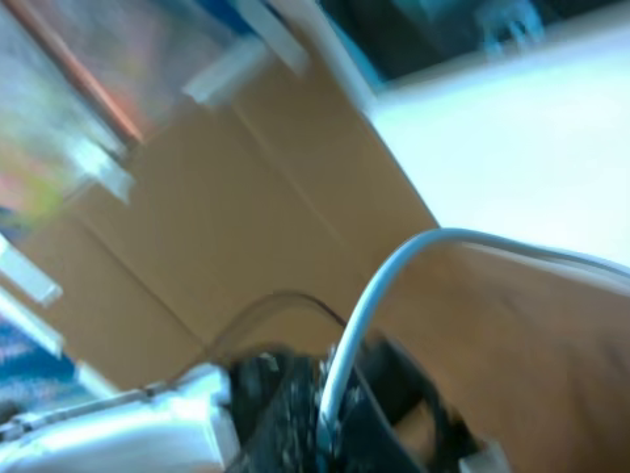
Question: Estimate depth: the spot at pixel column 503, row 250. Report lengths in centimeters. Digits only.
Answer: 84.3

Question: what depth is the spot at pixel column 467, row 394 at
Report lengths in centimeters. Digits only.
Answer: 64.1

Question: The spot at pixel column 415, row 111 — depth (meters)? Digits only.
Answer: 0.793

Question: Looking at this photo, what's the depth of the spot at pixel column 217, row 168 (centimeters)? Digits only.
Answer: 87.1

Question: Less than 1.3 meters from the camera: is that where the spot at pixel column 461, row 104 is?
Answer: Yes

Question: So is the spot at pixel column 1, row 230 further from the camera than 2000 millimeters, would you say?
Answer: No

